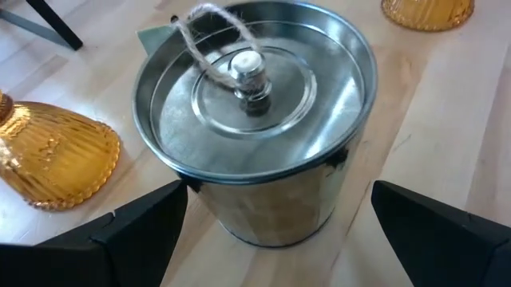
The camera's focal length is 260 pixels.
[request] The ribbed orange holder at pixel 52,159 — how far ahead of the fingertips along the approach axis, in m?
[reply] About 0.039 meters along the axis.
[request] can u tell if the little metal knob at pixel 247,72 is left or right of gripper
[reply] Hmm, left.
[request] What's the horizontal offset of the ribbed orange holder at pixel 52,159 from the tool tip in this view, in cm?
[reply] 12.8 centimeters to the left.
